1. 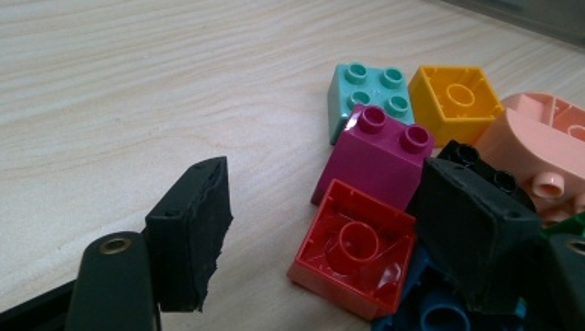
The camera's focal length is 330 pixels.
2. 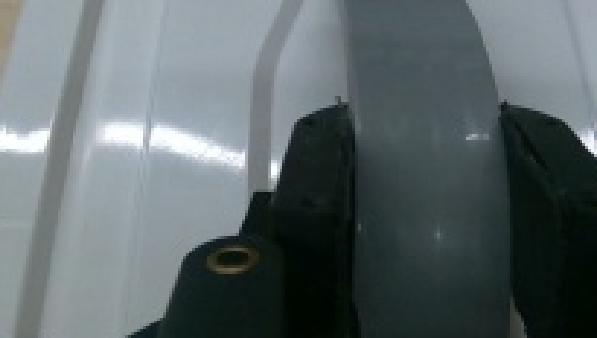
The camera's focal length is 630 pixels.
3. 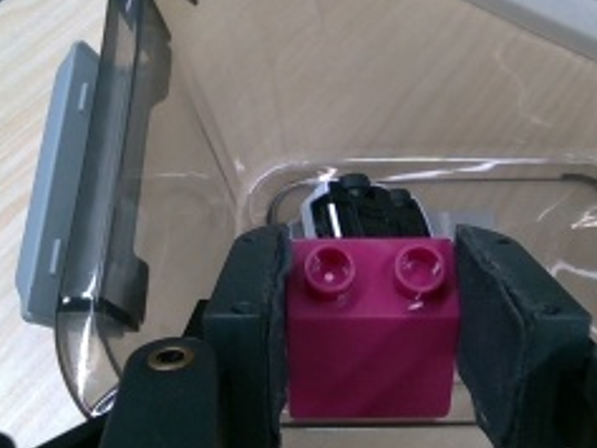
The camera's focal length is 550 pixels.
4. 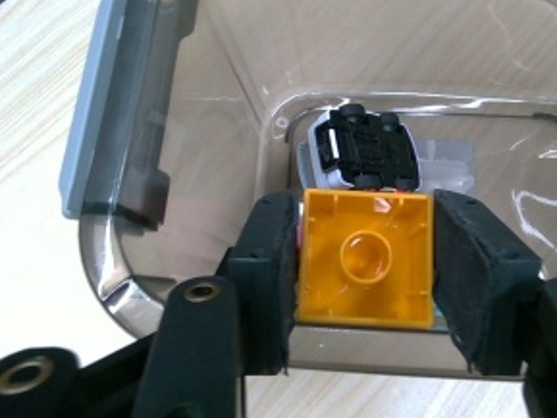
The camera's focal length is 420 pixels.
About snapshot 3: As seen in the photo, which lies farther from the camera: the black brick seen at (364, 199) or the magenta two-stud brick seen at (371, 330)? the black brick
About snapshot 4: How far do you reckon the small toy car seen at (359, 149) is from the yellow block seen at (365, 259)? About 3.9 inches, straight-line.
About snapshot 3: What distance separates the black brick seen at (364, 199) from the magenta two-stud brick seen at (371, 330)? Just about 4.8 inches.
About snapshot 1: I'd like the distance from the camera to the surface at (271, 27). Looks like 7.2 inches.
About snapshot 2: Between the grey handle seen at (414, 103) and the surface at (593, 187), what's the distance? 1.2 inches or so.
